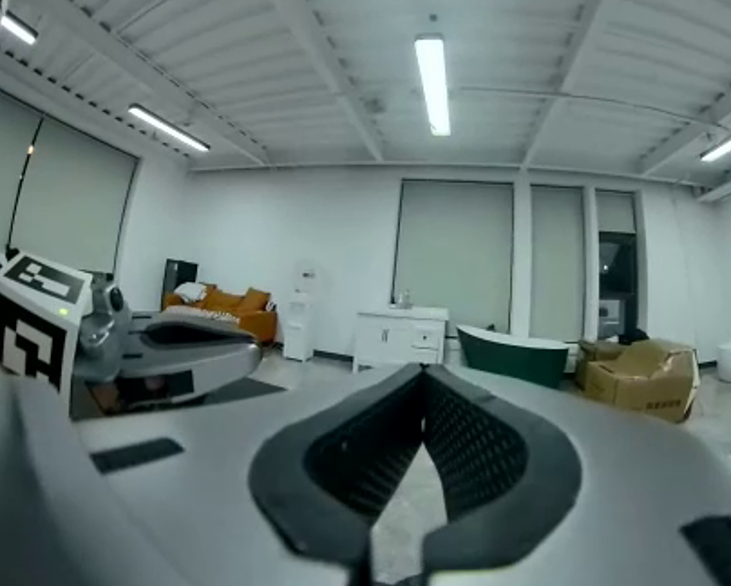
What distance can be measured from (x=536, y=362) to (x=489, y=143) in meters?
2.545

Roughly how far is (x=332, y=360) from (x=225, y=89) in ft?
11.313

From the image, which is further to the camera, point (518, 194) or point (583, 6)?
point (518, 194)

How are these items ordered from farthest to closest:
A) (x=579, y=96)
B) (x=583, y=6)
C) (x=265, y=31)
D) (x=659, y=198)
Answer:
(x=659, y=198)
(x=265, y=31)
(x=579, y=96)
(x=583, y=6)

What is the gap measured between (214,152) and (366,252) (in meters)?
3.159

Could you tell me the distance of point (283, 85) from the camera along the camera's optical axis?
87.54 inches

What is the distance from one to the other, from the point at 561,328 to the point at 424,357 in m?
1.840

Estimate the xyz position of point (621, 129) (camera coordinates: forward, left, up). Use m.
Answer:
(1.705, -2.600, 1.602)

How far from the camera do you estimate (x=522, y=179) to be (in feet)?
9.661

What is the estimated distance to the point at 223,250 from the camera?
4434 millimetres

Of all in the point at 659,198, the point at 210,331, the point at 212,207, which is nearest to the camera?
the point at 210,331

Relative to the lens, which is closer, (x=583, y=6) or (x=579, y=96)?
(x=583, y=6)

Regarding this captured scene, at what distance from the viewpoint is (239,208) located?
14.191 feet

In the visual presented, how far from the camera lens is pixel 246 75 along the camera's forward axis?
6.827 ft

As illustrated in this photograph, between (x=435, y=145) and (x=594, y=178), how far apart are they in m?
2.257

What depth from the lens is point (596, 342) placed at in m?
2.347

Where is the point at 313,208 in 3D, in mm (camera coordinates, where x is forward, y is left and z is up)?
(3896, 775, 1192)

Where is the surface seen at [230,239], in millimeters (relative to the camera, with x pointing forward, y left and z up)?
(4381, 2226, 797)

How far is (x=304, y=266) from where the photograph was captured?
381.2 centimetres

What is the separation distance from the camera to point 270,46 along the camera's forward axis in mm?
1684

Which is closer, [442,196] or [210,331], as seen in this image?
[210,331]

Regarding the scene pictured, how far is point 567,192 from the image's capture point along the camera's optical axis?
2.835m

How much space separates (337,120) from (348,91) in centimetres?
77.3
